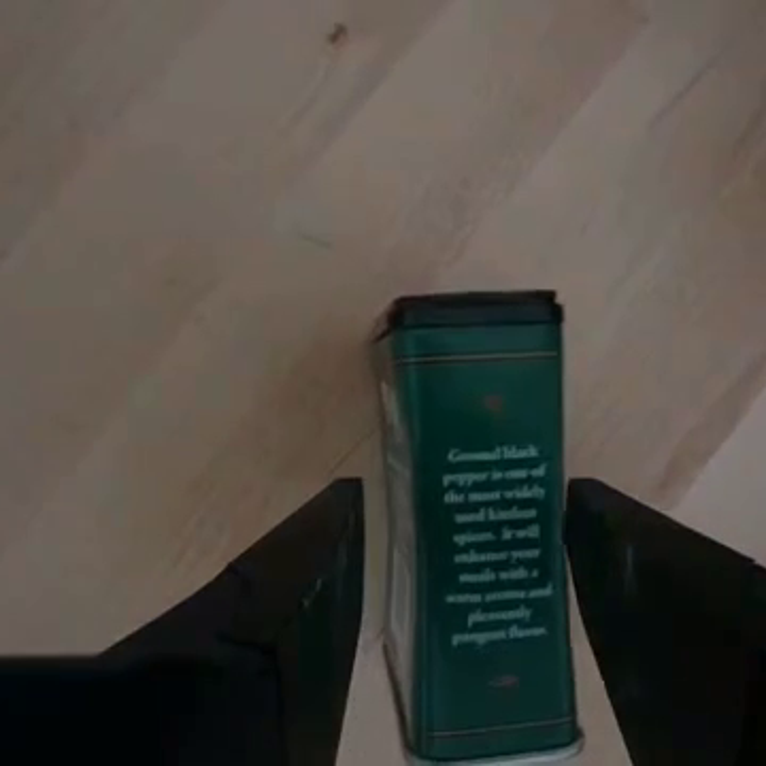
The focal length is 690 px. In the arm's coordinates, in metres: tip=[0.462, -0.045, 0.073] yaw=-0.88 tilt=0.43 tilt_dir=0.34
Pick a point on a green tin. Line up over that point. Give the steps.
Green tin: pixel (479, 535)
Spot straight below the gripper: (464, 507)
Error right in the picture ≈ 0.003 m
Error up in the picture ≈ -0.004 m
Picture right, in the arm's axes = (cos(yaw), sin(yaw)) = (cos(-0.88), sin(-0.88)) = (0.637, -0.771)
Picture up, in the arm's axes = (-sin(yaw), cos(yaw)) = (0.771, 0.637)
Move = error right × picture right + error up × picture up = 0.003 × (0.637, -0.771) + (-0.004) × (0.771, 0.637) = (-0.001, -0.005) m
New position = tip + move = (0.462, -0.045) + (-0.001, -0.005) = (0.461, -0.050) m
Distance to move = √((-0.001)² + (-0.005)²) = 0.005 m
Lined up before moving (within 0.02 m)? 0.005 < 0.02, so yes
